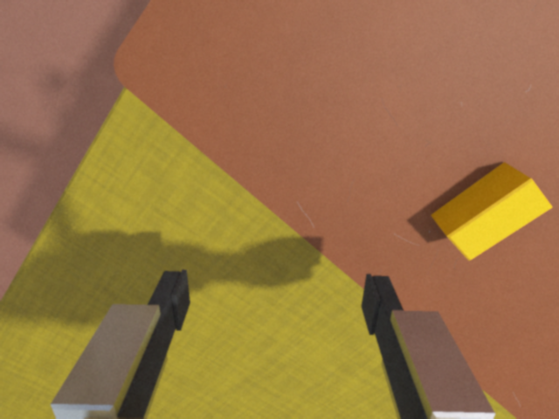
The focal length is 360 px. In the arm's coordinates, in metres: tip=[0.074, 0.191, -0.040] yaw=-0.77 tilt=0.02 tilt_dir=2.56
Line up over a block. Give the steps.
Block: at (491, 210)
Spot straight below the gripper: (279, 236)
Gap right in the image ≈ 0.109 m
Gap up in the image ≈ 0.037 m
Image right, in the arm's axes = (cos(yaw), sin(yaw)) = (cos(-0.77), sin(-0.77)) = (0.718, -0.696)
Image up, in the arm's axes = (-sin(yaw), cos(yaw)) = (0.696, 0.718)
Move = gap right * image right + gap up * image up = 0.109 * (0.718, -0.696) + 0.037 * (0.696, 0.718) = (0.104, -0.049) m
Target = tip + move = (0.074, 0.191) + (0.104, -0.049) = (0.178, 0.142) m
Distance to move = sqrt(0.104^2 + (-0.049)^2) = 0.115 m
Lined up already (within 0.02 m)? 0.115 >= 0.02, so no
